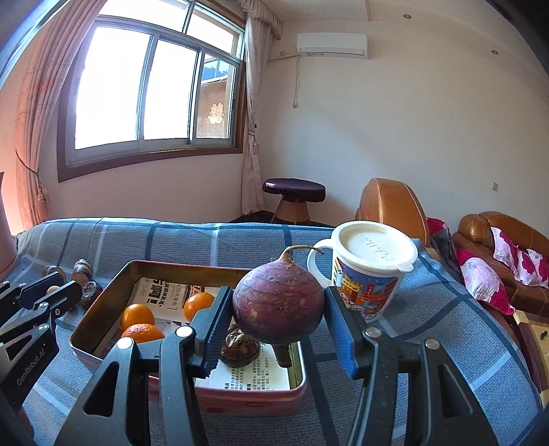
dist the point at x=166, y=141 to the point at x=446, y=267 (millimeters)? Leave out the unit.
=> 2130
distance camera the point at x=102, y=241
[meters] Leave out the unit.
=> 0.264
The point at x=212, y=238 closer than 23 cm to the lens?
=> Nope.
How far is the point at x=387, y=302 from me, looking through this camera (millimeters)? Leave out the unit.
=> 206
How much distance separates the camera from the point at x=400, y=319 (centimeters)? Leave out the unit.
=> 21.4
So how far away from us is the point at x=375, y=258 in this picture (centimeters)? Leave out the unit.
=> 19.4
